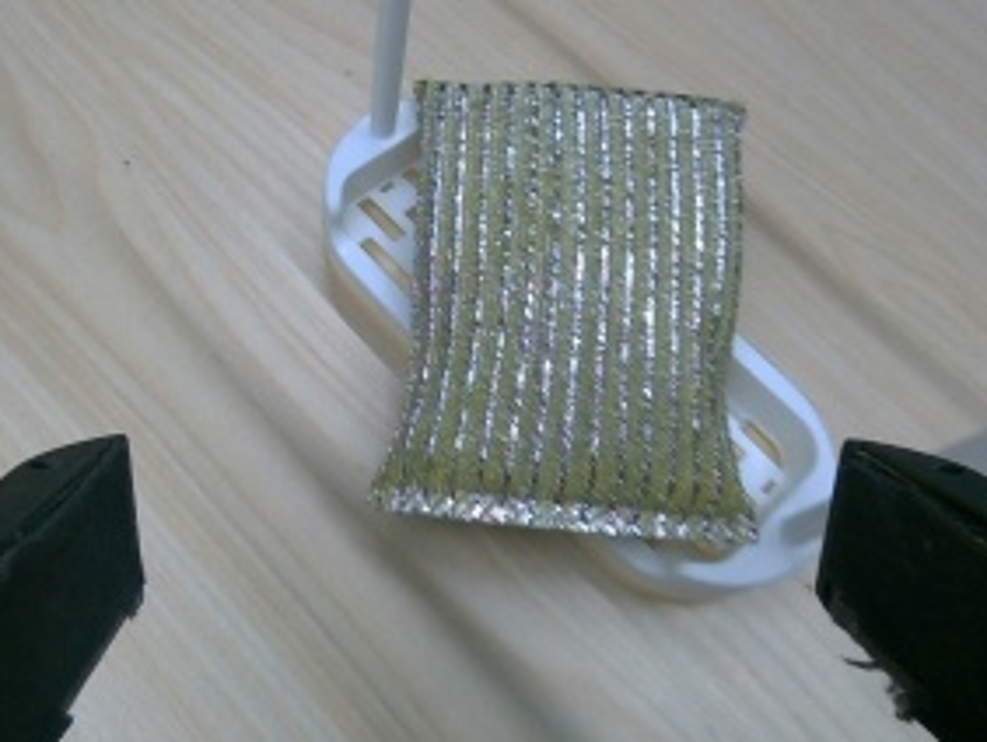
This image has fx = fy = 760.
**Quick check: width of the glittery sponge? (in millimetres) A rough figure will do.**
82 millimetres

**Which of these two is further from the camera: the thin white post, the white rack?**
the white rack

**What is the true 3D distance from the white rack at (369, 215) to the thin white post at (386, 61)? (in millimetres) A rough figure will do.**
45 millimetres

